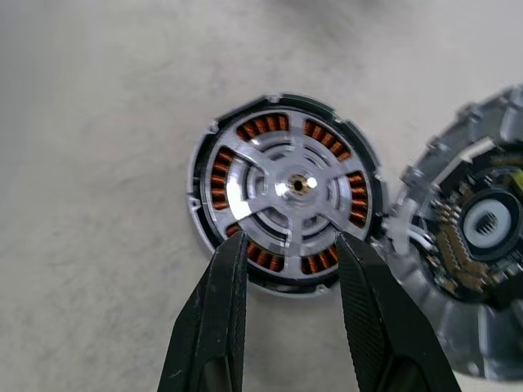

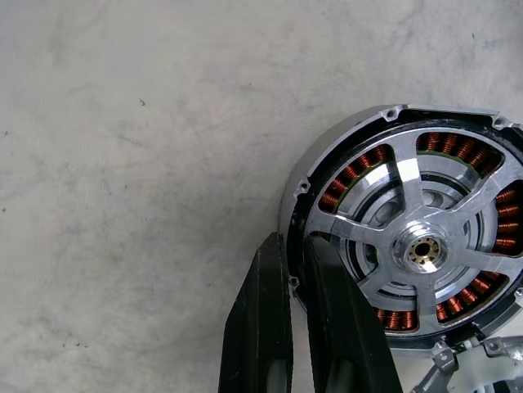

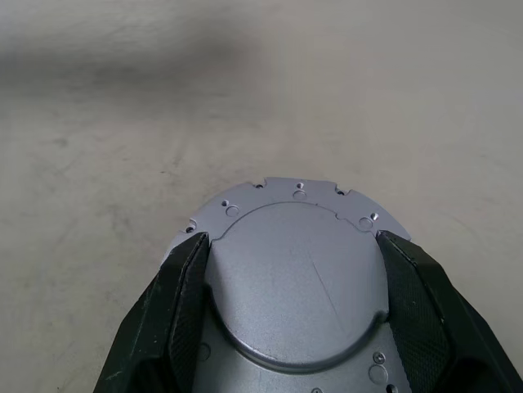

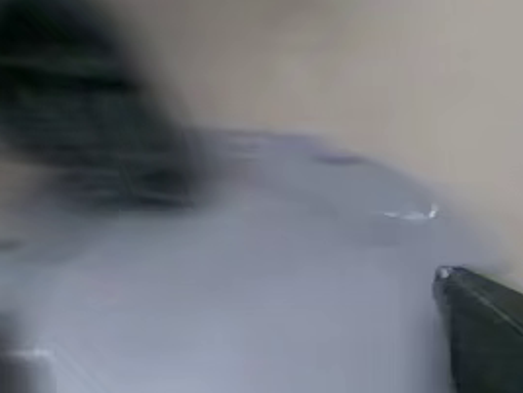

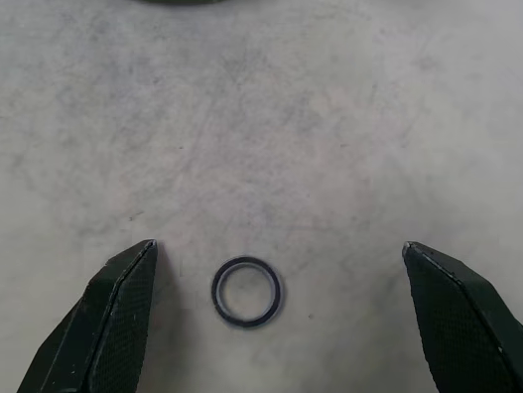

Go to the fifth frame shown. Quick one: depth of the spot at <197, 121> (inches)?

4.8

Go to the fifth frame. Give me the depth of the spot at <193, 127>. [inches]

4.7

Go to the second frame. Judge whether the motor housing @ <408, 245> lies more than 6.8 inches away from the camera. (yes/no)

No

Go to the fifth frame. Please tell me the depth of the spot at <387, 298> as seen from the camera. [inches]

4.3

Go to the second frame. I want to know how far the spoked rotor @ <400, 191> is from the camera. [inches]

3.7

